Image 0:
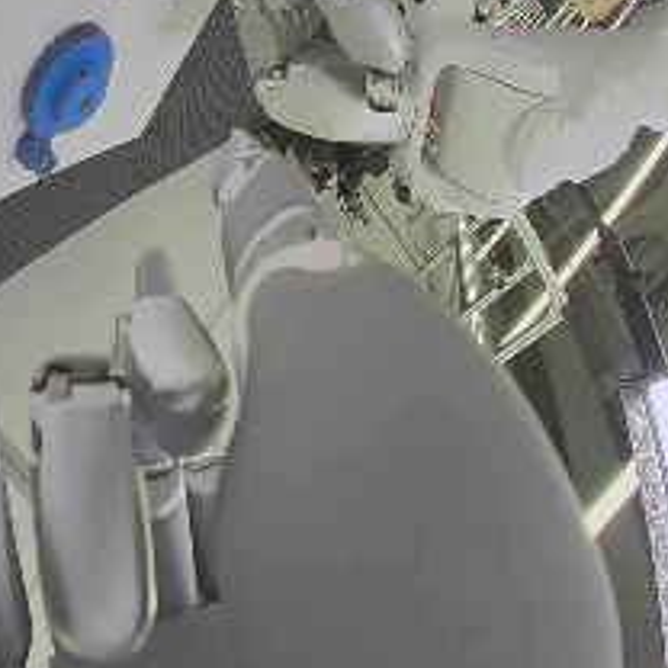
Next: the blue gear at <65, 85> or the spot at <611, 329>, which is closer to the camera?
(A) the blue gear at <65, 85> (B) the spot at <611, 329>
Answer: A
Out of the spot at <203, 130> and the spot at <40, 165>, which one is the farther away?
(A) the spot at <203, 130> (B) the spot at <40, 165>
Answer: A
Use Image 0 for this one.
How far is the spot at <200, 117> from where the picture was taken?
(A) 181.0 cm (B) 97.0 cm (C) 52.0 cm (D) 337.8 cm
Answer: C
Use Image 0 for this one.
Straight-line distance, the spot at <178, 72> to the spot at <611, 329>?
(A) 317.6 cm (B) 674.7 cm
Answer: A
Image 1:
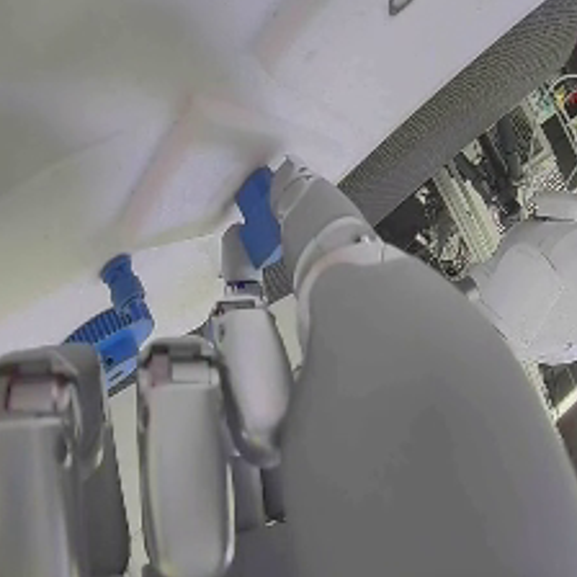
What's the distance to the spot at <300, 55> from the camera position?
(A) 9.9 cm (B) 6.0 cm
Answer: A
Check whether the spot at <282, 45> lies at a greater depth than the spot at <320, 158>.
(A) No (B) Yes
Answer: A
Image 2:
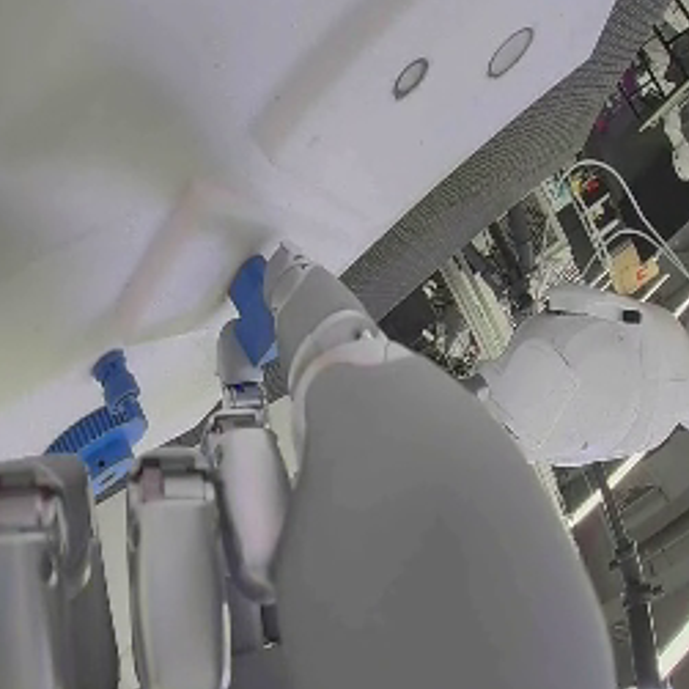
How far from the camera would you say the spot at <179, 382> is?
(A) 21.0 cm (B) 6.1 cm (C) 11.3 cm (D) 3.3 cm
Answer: A
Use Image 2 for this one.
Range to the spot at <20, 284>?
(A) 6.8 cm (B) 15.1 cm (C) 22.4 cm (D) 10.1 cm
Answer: A
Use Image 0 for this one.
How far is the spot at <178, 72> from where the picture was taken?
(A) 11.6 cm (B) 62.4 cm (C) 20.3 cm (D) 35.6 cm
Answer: D
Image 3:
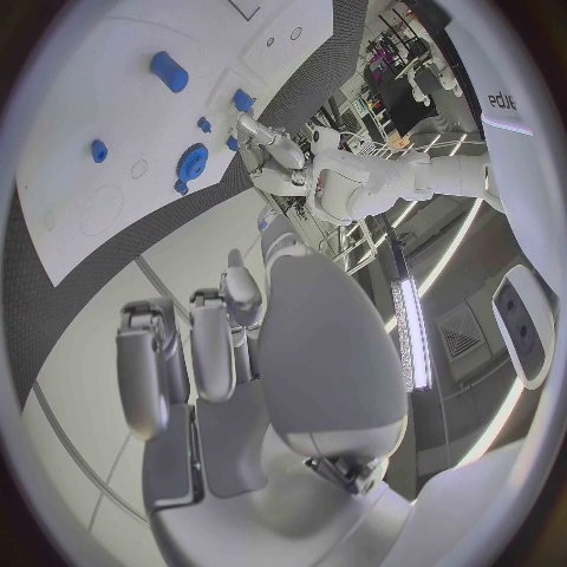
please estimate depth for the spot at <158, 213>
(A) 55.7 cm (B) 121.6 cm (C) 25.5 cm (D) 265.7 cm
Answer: C
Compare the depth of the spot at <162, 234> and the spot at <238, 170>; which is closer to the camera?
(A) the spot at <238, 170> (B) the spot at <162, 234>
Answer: B
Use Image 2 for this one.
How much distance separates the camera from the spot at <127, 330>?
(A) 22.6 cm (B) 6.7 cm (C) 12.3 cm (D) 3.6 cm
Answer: C
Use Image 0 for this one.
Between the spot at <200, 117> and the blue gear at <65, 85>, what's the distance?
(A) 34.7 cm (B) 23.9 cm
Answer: A
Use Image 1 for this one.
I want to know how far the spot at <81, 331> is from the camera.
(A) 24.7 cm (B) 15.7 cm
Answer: B
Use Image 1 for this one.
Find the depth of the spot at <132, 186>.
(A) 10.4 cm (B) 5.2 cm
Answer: A
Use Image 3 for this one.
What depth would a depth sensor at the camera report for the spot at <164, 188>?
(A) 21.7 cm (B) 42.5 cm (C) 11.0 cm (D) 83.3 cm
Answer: A
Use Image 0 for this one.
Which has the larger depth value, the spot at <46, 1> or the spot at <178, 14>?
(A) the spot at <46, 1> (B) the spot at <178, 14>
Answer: B
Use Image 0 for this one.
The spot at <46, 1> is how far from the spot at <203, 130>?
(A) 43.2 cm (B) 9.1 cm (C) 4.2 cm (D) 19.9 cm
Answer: A
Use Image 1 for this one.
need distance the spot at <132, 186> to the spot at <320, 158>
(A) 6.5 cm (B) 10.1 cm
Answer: B
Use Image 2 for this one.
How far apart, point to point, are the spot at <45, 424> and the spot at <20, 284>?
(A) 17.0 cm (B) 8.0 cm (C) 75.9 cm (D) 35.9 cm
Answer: B
